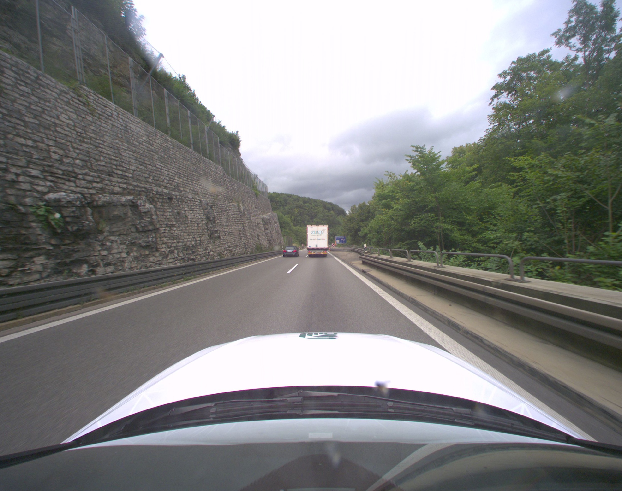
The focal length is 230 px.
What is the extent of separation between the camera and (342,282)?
31.0 feet

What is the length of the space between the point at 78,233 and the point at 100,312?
2.98m

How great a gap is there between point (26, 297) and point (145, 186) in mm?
6615

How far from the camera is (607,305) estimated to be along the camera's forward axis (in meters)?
2.45

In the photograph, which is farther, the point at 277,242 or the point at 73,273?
the point at 277,242

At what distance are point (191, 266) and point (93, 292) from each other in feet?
16.4

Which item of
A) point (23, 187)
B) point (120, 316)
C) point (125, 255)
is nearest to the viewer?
point (120, 316)

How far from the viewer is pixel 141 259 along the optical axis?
359 inches

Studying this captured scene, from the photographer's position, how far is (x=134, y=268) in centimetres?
860

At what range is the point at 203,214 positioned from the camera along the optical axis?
1512 cm

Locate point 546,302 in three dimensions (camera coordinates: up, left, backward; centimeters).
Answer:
(-73, -290, -293)

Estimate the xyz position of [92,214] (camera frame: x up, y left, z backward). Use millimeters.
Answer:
(943, 7290, -7613)

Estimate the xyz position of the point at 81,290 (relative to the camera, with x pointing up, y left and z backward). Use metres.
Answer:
(-1.21, 6.17, -6.14)

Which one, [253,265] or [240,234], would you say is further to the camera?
[240,234]

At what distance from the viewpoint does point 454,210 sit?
16618 mm

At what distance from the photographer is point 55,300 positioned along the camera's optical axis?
551cm

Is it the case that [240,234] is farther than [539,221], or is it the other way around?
[240,234]

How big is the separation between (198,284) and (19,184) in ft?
17.8

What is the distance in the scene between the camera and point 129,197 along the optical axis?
9003 mm

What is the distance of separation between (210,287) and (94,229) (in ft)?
13.0

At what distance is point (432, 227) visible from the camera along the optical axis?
16097mm

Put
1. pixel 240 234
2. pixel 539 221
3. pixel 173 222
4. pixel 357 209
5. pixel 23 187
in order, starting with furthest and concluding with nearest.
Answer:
1. pixel 357 209
2. pixel 240 234
3. pixel 173 222
4. pixel 539 221
5. pixel 23 187

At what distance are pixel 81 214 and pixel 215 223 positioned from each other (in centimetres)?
992
